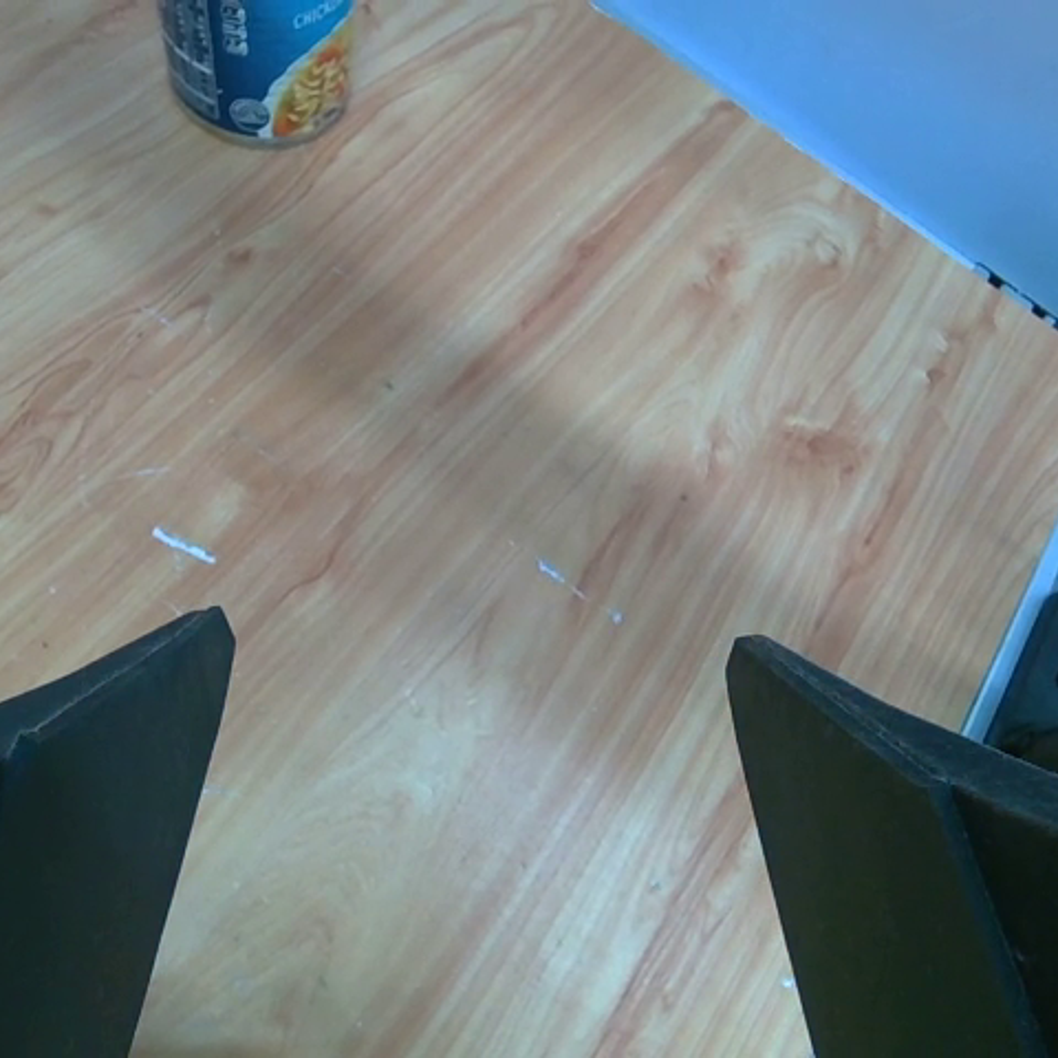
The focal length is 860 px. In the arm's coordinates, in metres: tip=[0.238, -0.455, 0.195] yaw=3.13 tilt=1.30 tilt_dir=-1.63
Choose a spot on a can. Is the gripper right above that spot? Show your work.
Can: at (258, 67)
Spot straight below the gripper: (394, 787)
Offset right in the picture ~ -0.079 m
Offset up in the picture ~ 0.279 m
Picture right, in the arm's axes = (cos(yaw), sin(yaw)) = (cos(3.13), sin(3.13)) = (-1.000, 0.012)
Picture up, in the arm's axes = (-sin(yaw), cos(yaw)) = (-0.012, -1.000)
Move = offset right * picture right + offset up * picture up = -0.079 * (-1.000, 0.012) + 0.279 * (-0.012, -1.000) = (0.076, -0.280) m
Target = tip + move = (0.238, -0.455) + (0.076, -0.280) = (0.314, -0.735) m
Distance to move = sqrt(0.076**2 + (-0.280)**2) = 0.290 m
Lined up (within 0.02 m)? 0.290 >= 0.02, so no
